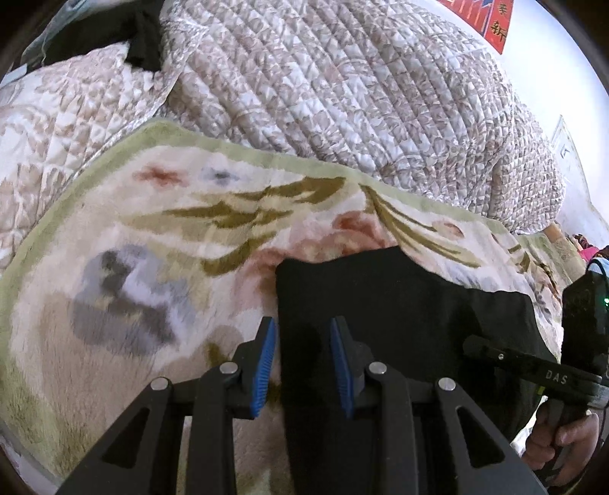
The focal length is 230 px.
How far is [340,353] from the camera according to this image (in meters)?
0.092

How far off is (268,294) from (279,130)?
333 millimetres

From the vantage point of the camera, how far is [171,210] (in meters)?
0.194

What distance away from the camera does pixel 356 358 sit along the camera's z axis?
0.281 feet

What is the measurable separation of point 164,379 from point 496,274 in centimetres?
49.7

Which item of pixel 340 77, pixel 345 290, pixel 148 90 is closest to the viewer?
pixel 345 290

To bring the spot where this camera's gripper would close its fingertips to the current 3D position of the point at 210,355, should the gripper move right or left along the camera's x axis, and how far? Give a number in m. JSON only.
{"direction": "left", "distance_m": 0.055}

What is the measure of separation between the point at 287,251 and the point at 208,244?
0.074 meters

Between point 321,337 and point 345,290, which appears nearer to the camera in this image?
point 321,337

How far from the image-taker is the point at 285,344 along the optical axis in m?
0.131

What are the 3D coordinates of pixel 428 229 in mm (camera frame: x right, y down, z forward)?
(220, -55, 358)

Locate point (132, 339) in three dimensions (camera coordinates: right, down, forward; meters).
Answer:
(-0.100, 0.046, 0.107)

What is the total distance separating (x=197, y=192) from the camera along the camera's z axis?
0.228 meters

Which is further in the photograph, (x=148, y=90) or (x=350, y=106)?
(x=350, y=106)

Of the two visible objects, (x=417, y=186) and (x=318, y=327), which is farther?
(x=417, y=186)

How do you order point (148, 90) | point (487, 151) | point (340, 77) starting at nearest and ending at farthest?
point (148, 90), point (340, 77), point (487, 151)

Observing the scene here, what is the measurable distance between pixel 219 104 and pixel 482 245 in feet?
1.928

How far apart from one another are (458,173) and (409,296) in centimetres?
49.2

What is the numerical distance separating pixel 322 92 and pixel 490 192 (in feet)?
1.807

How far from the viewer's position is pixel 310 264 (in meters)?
0.188

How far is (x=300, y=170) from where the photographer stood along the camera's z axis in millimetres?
354

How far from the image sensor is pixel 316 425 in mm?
96

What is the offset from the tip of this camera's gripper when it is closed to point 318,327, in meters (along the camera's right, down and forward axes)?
(0.011, 0.006, 0.011)

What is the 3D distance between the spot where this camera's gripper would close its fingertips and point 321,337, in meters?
0.019

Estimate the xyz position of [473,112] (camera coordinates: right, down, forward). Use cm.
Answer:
(38.0, -32.7, 32.9)

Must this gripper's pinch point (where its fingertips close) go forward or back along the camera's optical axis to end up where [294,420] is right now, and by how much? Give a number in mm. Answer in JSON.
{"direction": "back", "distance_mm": 31}

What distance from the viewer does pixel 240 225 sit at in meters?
0.221
